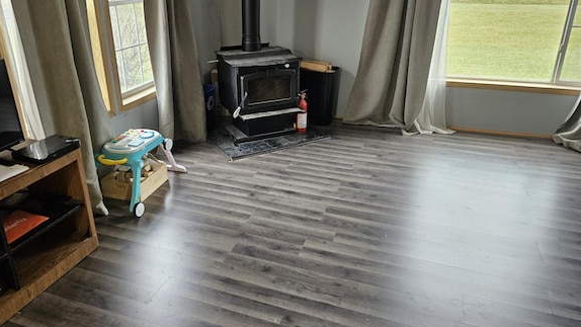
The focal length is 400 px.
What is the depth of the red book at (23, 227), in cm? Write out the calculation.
Opposite edges: (7, 243), (47, 217)
Physical size ≈ 24.2 cm
Size in pixels = √((47 - 7)² + (243 - 217)²) = 48 px
Distance = focal length × physical size / size in pixels = 400 × 24.2 / 48 = 201.7 cm
